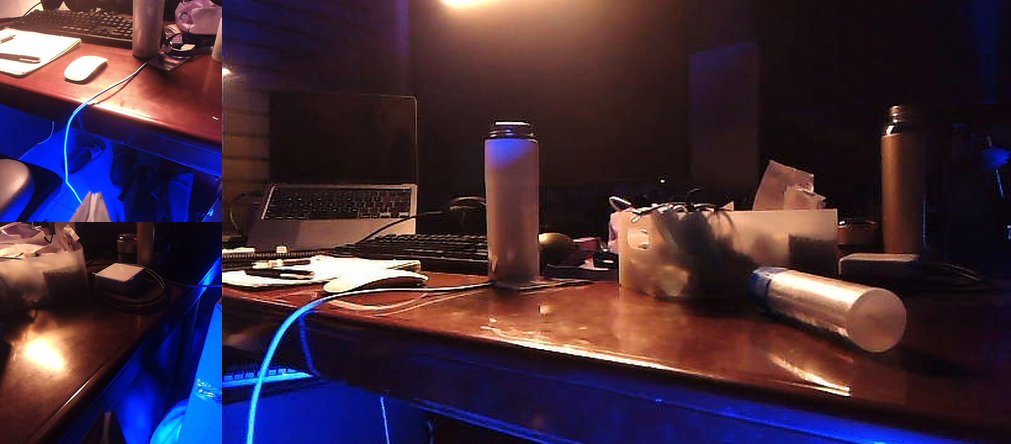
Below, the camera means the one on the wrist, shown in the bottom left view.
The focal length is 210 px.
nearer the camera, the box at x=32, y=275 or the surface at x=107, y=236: The box at x=32, y=275
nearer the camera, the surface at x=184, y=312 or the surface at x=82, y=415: The surface at x=82, y=415
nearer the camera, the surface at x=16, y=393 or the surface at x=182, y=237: The surface at x=16, y=393
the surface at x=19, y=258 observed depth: 34.8 centimeters
